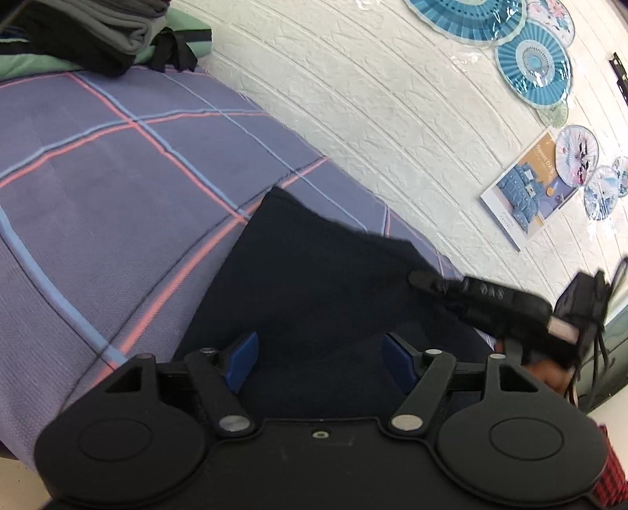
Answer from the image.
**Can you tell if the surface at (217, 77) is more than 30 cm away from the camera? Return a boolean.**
True

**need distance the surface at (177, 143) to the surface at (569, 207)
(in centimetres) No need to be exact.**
About 85 cm

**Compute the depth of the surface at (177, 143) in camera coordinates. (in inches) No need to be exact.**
About 10 in

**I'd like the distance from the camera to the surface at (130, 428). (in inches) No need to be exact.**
About 2 in

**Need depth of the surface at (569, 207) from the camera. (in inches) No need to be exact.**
About 22 in

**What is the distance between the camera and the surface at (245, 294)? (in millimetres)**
About 174 mm

